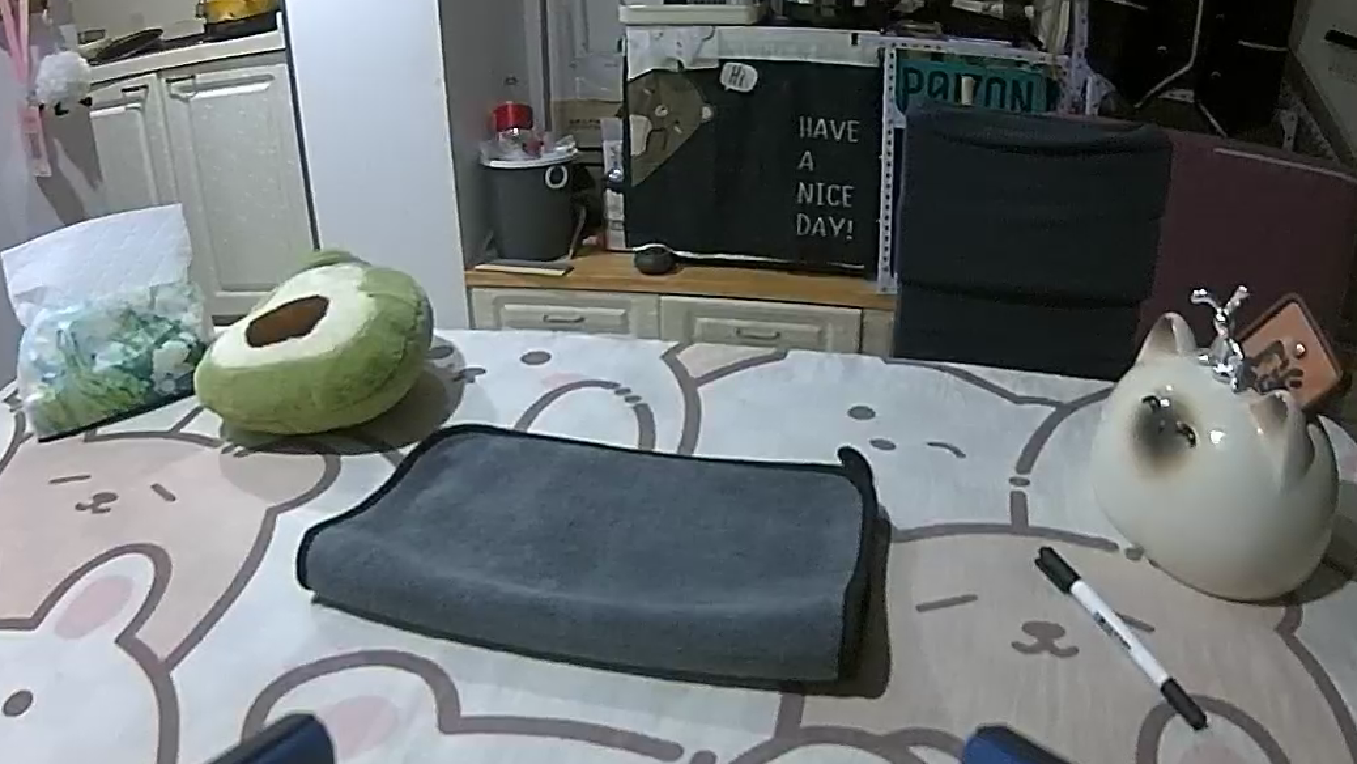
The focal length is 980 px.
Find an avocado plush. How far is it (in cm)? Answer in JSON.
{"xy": [335, 346], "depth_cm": 63.3}
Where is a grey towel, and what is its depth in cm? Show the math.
Location: (509, 540)
Edge pixels: (309, 534), (872, 570)
Size in pixels = √((872 − 309)² + (570 − 534)²) = 564 px
True size ≈ 30.7 cm
Distance = focal length × true size / size in pixels = 980 × 30.7 / 564 = 53.3 cm
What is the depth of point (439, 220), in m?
2.383
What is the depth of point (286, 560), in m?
0.564
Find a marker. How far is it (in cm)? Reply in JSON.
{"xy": [1054, 564], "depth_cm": 52.3}
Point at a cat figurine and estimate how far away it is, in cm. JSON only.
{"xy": [1207, 470], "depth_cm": 47.8}
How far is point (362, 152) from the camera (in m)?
2.318
